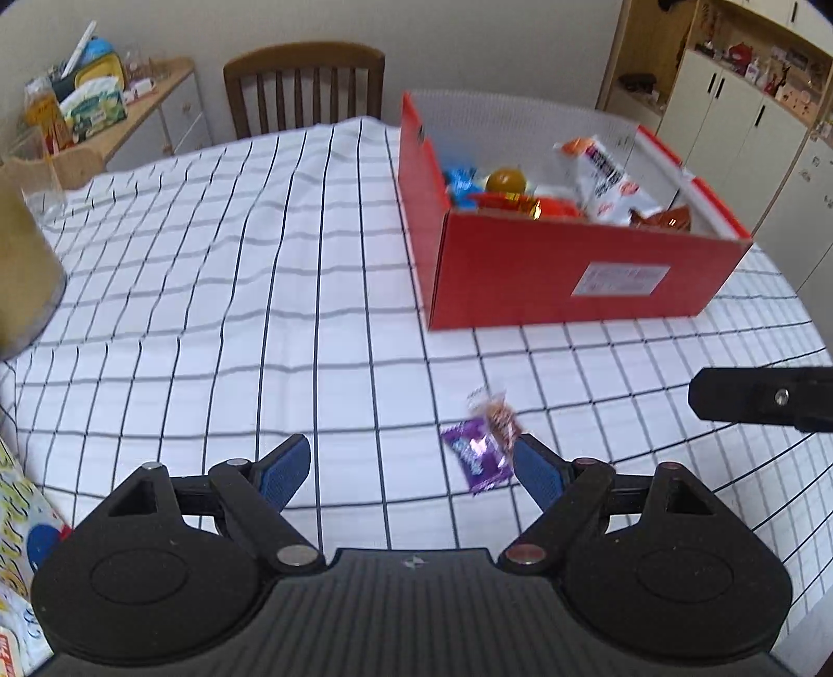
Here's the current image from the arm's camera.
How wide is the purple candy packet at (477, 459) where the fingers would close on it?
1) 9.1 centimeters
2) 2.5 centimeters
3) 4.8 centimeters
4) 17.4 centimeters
2) 2.5 centimeters

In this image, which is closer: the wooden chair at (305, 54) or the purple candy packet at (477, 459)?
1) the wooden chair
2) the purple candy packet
2) the purple candy packet

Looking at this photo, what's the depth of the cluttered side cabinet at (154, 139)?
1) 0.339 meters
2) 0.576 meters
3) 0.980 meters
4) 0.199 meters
2) 0.576 meters

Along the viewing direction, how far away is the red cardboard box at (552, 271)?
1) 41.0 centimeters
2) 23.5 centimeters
2) 23.5 centimeters

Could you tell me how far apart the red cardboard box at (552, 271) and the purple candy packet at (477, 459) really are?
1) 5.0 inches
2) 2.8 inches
1) 5.0 inches

